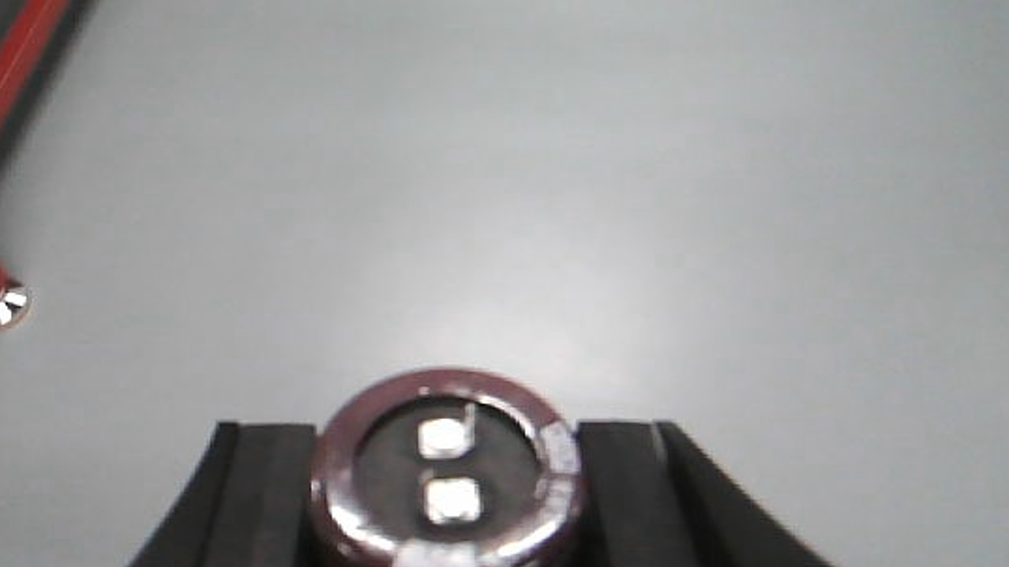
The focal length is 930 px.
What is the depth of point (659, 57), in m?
1.62
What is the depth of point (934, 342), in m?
1.27
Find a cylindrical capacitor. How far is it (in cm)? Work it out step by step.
Location: (447, 474)
Opposite edges: (321, 543), (572, 543)
Apparent size = 572 - 321 = 251 px
True size: about 3.4 cm
Depth = focal length * true size / apparent size = 930 * 3.4 / 251 = 12.6 cm
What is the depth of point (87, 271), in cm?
141.0
